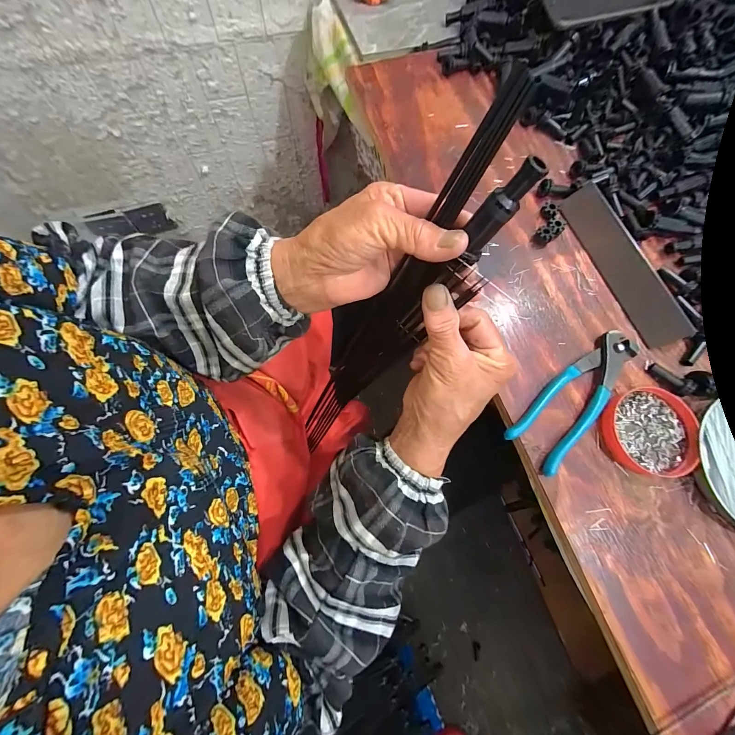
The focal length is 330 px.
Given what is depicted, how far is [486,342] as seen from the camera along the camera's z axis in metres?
0.24

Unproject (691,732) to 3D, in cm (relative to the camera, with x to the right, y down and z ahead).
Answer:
(24.3, 27.4, 24.8)

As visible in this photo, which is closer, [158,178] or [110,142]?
[110,142]

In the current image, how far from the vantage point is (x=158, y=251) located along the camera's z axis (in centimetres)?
25.6

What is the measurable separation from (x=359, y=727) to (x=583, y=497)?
813mm

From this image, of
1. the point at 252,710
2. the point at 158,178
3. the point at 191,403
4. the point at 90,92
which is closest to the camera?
the point at 252,710

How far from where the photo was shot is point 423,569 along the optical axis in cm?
99.1

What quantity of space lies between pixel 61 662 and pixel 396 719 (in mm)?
909

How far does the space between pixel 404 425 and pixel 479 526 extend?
2.978 ft

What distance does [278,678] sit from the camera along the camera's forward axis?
0.21m

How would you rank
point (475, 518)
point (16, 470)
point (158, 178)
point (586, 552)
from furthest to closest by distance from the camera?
1. point (475, 518)
2. point (158, 178)
3. point (586, 552)
4. point (16, 470)

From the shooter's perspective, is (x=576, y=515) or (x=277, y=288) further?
(x=576, y=515)

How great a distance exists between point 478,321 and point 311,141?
753 mm

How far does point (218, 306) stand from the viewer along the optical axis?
0.774 feet

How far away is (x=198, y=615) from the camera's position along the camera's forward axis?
0.581 feet

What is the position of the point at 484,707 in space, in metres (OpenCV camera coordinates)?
(0.311, 0.901, 0.875)

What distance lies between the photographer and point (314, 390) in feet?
1.83

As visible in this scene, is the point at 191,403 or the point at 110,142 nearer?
the point at 191,403

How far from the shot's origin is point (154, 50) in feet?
1.76

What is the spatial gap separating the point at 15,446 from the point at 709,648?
0.48m

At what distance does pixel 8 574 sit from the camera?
129 millimetres

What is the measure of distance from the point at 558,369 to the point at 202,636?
13.66 inches

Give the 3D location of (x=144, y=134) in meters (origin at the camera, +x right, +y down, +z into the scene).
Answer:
(-0.435, -0.456, 0.645)
